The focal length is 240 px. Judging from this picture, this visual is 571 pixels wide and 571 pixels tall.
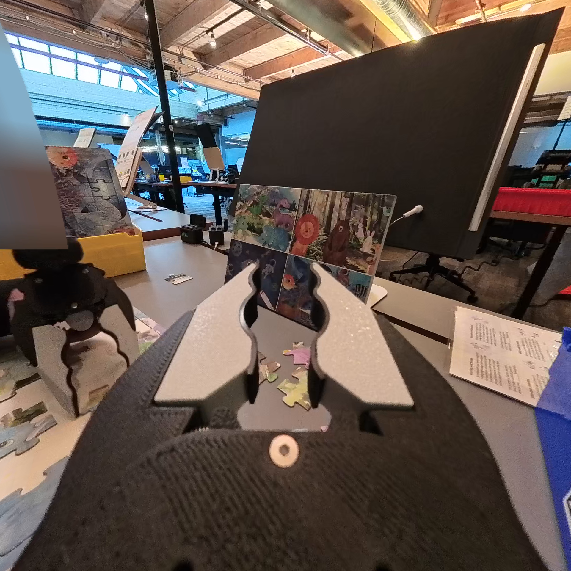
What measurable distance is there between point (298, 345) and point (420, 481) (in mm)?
318

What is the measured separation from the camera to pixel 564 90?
409.9 cm

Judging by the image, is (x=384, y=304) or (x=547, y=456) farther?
(x=384, y=304)

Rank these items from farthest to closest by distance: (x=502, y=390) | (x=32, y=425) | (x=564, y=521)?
(x=502, y=390)
(x=32, y=425)
(x=564, y=521)

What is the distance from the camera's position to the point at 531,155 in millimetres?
4236

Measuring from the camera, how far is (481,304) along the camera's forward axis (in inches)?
75.75

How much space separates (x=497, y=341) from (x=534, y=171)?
1.829 m

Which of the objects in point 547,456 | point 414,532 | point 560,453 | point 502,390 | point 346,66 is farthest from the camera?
point 346,66

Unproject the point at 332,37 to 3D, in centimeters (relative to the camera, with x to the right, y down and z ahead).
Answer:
(61.9, -329.8, 318.7)

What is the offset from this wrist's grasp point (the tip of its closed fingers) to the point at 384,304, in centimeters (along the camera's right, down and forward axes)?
(20.0, 5.3, 32.8)

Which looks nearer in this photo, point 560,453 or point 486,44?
point 560,453

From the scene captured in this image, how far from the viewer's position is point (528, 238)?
1.240 metres

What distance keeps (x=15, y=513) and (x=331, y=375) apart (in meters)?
0.284

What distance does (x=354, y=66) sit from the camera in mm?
387

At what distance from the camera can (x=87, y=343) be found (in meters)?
0.353

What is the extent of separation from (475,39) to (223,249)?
67.7 centimetres

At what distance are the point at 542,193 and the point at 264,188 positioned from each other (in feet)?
4.618

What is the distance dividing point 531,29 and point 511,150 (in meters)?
0.132

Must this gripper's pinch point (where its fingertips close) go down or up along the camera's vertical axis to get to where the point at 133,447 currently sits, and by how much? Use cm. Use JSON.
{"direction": "down", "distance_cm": 5.1}

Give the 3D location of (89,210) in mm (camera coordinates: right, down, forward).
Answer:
(-450, -173, 551)

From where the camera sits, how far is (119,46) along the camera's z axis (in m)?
4.612

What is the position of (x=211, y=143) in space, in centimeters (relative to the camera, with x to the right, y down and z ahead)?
(-81.4, -156.4, 263.8)

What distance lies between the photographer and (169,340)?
81 millimetres

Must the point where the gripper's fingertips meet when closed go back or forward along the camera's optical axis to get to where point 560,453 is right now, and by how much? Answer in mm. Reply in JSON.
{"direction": "forward", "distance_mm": 47}

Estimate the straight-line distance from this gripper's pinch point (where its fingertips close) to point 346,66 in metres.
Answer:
0.435

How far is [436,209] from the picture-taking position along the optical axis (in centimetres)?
31.8

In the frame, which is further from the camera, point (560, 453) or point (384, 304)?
point (384, 304)
